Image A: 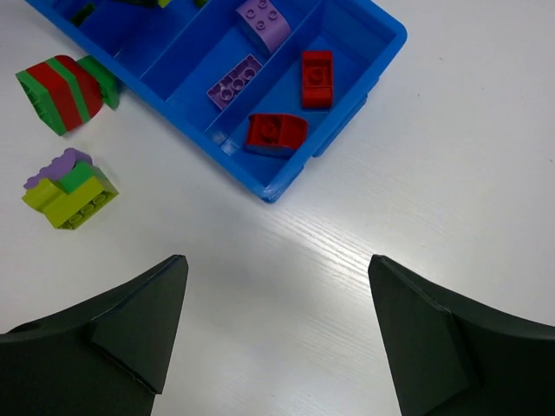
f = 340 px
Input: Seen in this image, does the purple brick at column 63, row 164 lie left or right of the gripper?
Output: Left
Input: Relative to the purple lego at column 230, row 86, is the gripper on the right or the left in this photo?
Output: Right
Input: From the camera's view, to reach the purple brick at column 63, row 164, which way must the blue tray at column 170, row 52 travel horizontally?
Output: Left
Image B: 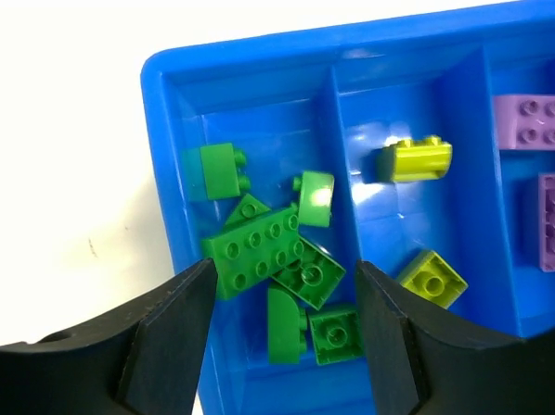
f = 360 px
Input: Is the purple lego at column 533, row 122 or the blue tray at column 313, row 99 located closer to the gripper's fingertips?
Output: The blue tray
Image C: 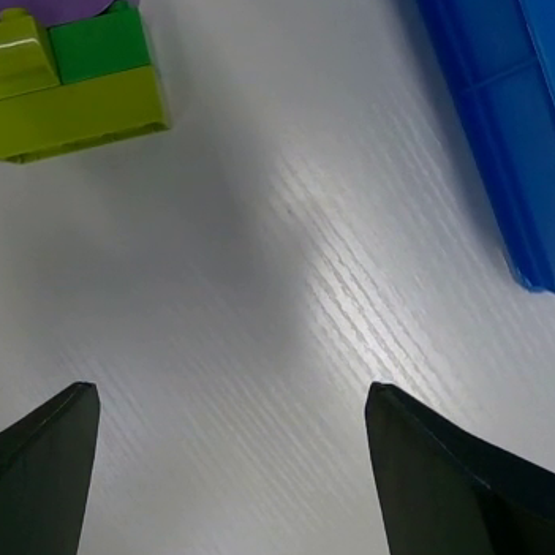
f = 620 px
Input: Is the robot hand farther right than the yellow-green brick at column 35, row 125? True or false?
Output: True
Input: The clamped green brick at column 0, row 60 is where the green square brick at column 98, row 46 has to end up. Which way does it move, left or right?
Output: Left
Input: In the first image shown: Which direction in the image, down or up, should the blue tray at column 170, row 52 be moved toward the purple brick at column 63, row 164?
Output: Down
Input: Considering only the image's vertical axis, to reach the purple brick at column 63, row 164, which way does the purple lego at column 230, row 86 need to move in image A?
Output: Down
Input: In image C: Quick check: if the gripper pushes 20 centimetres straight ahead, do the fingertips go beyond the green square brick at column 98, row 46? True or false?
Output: True
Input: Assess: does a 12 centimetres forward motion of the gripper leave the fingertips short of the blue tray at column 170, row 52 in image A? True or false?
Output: True
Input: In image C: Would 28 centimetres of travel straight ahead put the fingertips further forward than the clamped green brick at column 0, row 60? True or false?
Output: True
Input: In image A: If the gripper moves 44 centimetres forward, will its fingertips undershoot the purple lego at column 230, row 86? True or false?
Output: False
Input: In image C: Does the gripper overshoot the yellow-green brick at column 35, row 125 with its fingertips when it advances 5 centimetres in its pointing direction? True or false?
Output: False
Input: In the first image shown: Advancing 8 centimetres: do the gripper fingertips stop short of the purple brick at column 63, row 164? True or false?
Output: True
